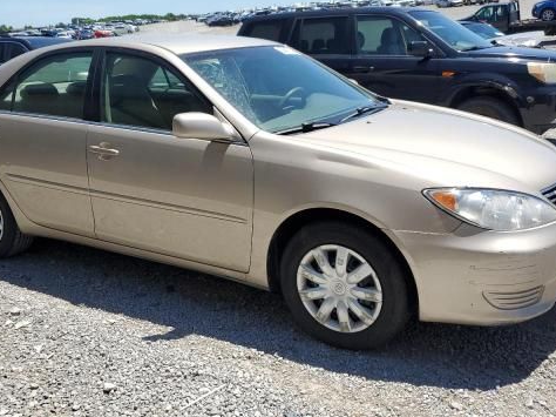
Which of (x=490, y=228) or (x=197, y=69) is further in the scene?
(x=197, y=69)

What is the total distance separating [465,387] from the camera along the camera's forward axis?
9.98 feet

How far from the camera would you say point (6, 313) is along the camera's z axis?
12.8 feet

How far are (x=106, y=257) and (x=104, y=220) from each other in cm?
85

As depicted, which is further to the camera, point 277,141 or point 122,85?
point 122,85

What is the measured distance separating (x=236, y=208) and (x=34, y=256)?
2.21 metres

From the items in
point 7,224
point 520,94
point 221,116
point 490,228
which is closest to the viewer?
point 490,228

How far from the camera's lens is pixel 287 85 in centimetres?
413

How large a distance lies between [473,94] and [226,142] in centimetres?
495

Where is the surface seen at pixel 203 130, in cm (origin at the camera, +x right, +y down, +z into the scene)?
(-40, -42, 340)

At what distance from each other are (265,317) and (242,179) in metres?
0.90

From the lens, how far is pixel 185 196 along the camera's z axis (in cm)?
364

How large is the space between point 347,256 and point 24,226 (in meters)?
2.56

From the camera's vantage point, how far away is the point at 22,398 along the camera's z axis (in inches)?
118

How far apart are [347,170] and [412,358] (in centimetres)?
101

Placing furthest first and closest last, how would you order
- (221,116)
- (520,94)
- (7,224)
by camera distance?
(520,94), (7,224), (221,116)

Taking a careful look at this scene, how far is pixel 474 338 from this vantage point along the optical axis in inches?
137

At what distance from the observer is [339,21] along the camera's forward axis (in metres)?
8.18

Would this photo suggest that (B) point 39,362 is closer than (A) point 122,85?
Yes

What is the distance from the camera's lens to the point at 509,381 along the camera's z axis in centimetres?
307

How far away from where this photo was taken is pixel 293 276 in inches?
134

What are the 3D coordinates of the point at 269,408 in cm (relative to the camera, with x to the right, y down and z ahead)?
(-4, 90, 290)

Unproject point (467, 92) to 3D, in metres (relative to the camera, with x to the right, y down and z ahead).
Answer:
(2.24, -1.38, 7.54)
